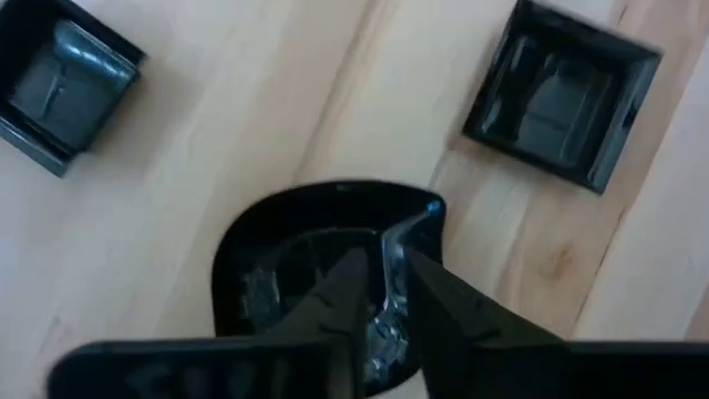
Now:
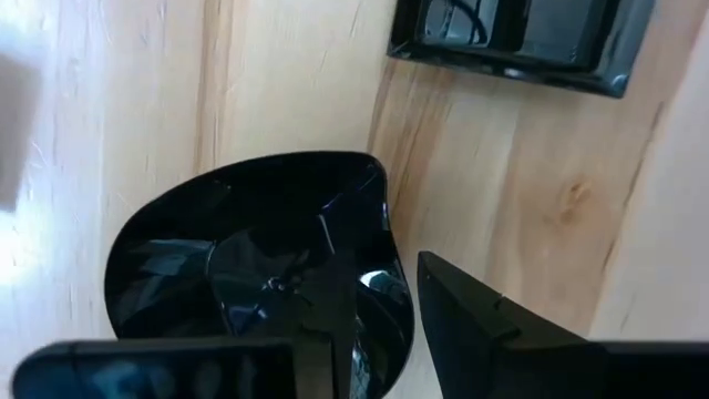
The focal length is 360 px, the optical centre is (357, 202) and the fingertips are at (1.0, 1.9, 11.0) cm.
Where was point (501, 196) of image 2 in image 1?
[511, 250]
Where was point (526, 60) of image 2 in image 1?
[544, 159]
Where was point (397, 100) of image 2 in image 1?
[452, 166]
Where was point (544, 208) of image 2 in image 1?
[540, 265]
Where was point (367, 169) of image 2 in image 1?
[427, 206]
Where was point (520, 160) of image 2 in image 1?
[527, 225]
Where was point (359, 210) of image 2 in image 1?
[417, 232]
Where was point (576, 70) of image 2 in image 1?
[576, 172]
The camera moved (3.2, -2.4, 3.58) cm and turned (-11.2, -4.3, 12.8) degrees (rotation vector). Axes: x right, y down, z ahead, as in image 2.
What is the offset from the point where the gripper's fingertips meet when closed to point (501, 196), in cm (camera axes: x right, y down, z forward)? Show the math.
Match in image 1: (511, 250)
Lens distortion: small
With the camera's turn undone = (511, 250) rotated by (11.2, 4.3, -12.8) degrees = (544, 141)
Parallax in y = 141 − 196 = -55 px
Pixels from centre = 141 − 202 = -61 px
Depth = (focal length × move down − pixels from centre × move ahead) / parallax = (360 × (-2.4) − (-61) × 3.58) / (-55) = (-864 − (-218.38)) / (-55) = -645.62 / (-55) = 11.7 cm
Right of the camera = (x − centre x) × depth / focal length = (501 − 357) × 11.7 / 360 = 4.7 cm
Down from the camera = (y − centre y) × depth / focal length = (196 − 202) × 11.7 / 360 = -0.2 cm
From the fingertips = (right, down, depth) − fingertips = (4.7, -0.2, 11.7) − (1.0, 1.9, 11.0) = (3.7, -2.1, 0.7) cm
Between the fingers? maybe
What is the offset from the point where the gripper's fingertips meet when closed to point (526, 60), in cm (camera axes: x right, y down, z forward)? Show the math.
Match in image 1: (544, 159)
Lens distortion: small
With the camera's turn undone = (544, 159) rotated by (11.2, 4.3, -12.8) degrees = (568, 33)
Parallax in x = 568 − 526 = 42 px
Pixels from centre = 568 − 357 = 211 px
Depth = (focal length × move right − pixels from centre × move ahead) / parallax = (360 × 3.2 − 211 × 3.58) / 42 = (1152 − 755.38) / 42 = 396.62 / 42 = 9.4 cm
Right of the camera = (x − centre x) × depth / focal length = (526 − 357) × 9.4 / 360 = 4.4 cm
Down from the camera = (y − centre y) × depth / focal length = (60 − 202) × 9.4 / 360 = -3.7 cm
From the fingertips = (right, down, depth) − fingertips = (4.4, -3.7, 9.4) − (1.0, 1.9, 11.0) = (3.4, -5.6, -1.6) cm
Between the fingers? no
